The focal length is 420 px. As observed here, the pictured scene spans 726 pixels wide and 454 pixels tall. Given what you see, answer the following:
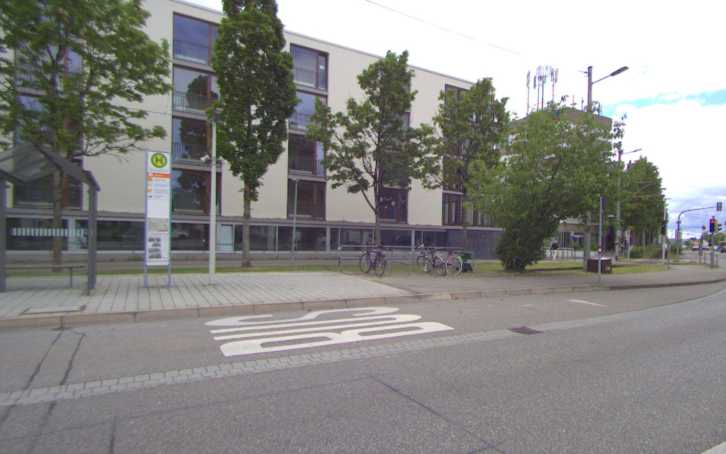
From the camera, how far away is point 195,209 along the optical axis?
78.6 ft

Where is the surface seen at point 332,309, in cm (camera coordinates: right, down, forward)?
(-61, 161, 840)

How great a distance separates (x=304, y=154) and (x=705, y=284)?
77.3 feet

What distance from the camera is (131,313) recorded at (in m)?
7.18

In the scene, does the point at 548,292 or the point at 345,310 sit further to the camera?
the point at 548,292

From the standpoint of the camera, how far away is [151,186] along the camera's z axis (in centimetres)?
1000

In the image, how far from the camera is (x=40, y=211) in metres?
19.6

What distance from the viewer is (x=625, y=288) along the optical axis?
1319 cm

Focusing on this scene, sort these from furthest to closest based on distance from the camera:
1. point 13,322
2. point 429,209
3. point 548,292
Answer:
point 429,209
point 548,292
point 13,322

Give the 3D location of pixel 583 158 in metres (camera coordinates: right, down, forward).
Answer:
(8.32, -2.50, 15.44)

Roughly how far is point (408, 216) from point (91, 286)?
23.3 meters

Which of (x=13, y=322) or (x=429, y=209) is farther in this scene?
(x=429, y=209)

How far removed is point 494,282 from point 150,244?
930 centimetres

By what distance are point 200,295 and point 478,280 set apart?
7.97 metres

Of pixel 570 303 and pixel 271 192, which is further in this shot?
pixel 271 192

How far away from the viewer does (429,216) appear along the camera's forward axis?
103 feet

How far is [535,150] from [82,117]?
16152mm

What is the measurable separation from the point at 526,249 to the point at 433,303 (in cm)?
861

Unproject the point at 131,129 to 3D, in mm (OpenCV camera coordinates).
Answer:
(-8476, -3424, 15805)

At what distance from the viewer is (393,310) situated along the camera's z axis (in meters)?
8.64

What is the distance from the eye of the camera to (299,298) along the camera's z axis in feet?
28.7

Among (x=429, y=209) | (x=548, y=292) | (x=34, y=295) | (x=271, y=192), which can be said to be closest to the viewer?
(x=34, y=295)

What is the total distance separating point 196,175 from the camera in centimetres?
2634
